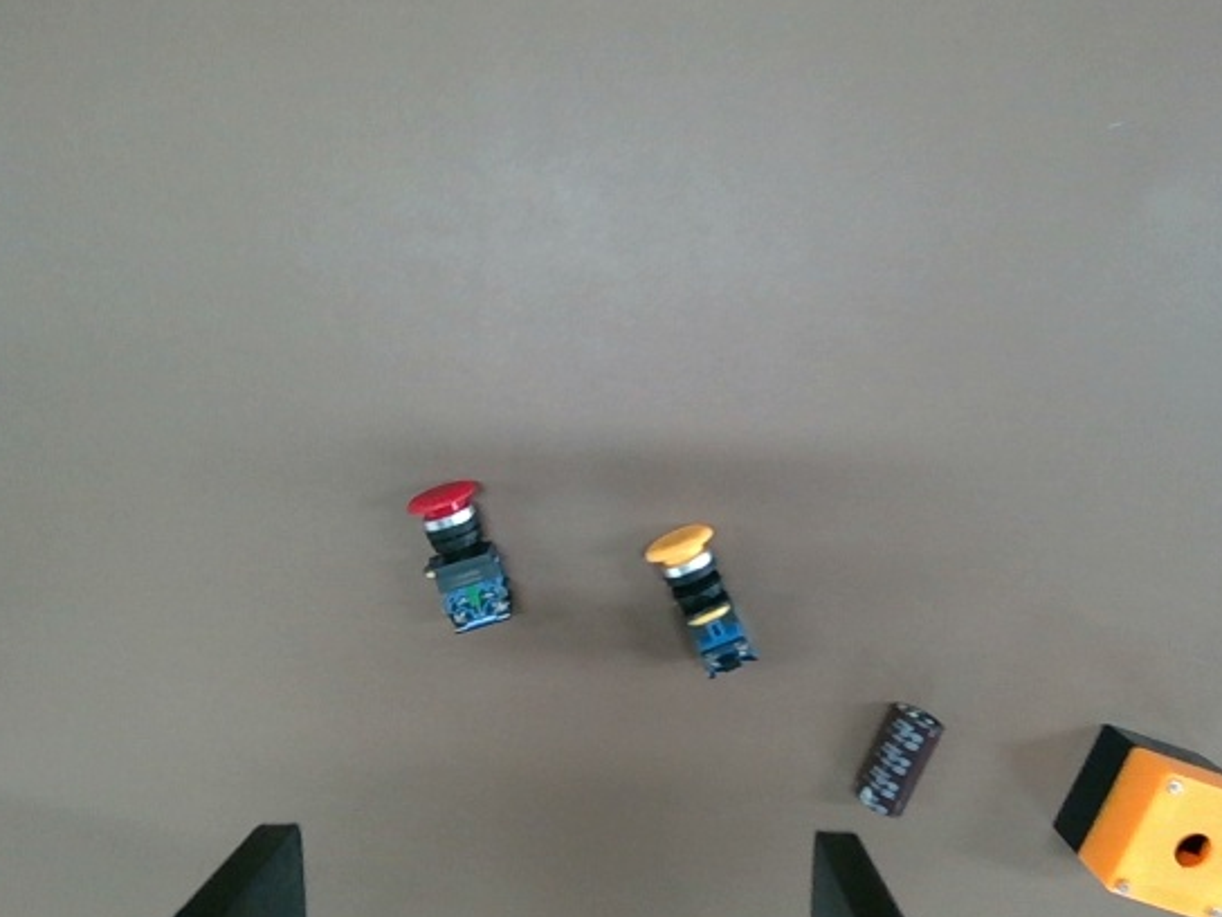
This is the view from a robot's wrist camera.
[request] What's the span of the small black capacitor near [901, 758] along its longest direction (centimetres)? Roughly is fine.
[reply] close to 7 centimetres
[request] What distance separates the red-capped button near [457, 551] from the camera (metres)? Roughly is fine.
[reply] Looks like 0.47 metres.
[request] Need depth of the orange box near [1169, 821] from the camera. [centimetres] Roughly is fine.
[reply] Around 47 centimetres.
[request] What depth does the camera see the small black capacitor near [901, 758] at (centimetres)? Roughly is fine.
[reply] Close to 50 centimetres.
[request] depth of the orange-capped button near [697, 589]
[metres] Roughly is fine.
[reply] About 0.47 metres.
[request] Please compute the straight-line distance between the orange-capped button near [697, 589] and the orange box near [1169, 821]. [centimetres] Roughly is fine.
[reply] It's about 29 centimetres.
